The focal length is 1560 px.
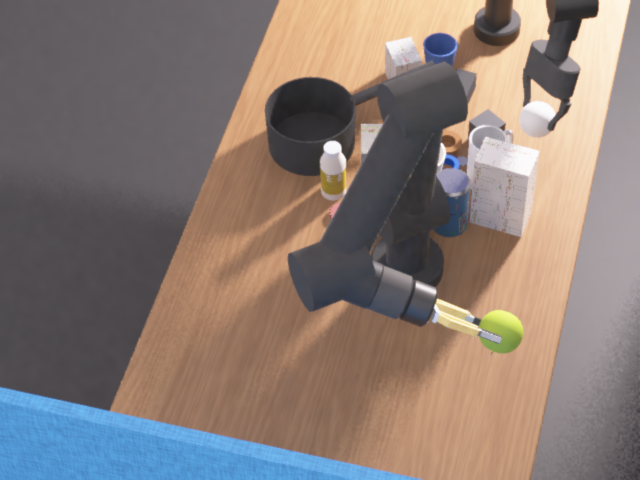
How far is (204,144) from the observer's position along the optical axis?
387.6cm

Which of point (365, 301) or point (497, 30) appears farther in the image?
point (497, 30)

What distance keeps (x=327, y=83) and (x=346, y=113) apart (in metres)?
0.069

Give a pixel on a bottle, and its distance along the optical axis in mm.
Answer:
[333, 172], 2817 mm

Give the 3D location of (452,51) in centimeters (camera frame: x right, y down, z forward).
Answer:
(25.5, -36.3, 299.6)

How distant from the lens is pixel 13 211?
3.754 m

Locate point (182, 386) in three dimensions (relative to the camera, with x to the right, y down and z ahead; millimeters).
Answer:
(-232, 247, 2627)

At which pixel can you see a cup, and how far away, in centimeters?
[440, 48], 305.3 centimeters

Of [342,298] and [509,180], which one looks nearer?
[342,298]

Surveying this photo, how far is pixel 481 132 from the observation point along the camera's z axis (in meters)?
2.840

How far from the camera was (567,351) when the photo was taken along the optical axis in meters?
3.457

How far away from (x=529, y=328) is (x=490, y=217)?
0.233m

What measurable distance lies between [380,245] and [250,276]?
23.8 cm

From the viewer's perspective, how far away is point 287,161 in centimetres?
290.2

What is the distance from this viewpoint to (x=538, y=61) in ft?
9.170

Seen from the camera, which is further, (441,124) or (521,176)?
(521,176)

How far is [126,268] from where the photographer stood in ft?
11.926

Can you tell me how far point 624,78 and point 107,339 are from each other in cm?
149.0

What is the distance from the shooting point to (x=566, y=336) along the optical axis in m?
3.482
